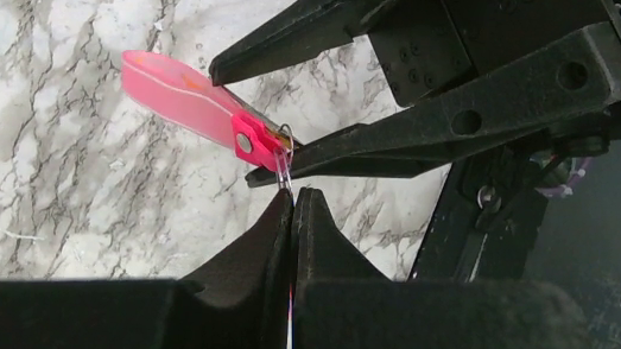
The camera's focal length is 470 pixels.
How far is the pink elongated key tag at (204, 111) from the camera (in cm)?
17.5
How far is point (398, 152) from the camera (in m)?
0.178
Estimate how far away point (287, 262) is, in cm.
9.2
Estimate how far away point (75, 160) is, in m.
0.350
